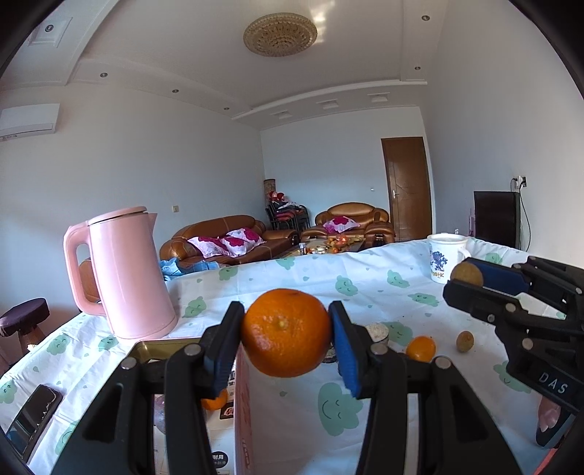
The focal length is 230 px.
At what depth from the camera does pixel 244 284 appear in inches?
18.38

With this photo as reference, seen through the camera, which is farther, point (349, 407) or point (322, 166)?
point (322, 166)

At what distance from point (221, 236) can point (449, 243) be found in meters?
2.925

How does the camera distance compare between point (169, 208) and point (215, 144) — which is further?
point (215, 144)

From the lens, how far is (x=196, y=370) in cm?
6.9

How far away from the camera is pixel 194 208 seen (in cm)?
304.3

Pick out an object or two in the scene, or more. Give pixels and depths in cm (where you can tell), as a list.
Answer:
- pink tin box (242,409): 15.5 cm
- pink kettle (123,277): 29.5 cm
- phone (35,415)
- smaller orange (215,402)

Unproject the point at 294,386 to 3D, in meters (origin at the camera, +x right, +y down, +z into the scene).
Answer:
(0.009, 0.150, 0.214)

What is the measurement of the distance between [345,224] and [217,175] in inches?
89.25

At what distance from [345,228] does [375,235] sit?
50.3cm

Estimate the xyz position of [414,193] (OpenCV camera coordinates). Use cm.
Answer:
(250.3, -110.8, 374.6)

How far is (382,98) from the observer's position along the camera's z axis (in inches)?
123.45

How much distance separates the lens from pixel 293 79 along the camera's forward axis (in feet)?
8.840

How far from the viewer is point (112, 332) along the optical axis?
0.301 m

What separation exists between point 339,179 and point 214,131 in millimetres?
2556

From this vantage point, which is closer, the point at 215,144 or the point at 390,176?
the point at 215,144

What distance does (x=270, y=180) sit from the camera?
480.1 centimetres

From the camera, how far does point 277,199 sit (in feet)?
14.504
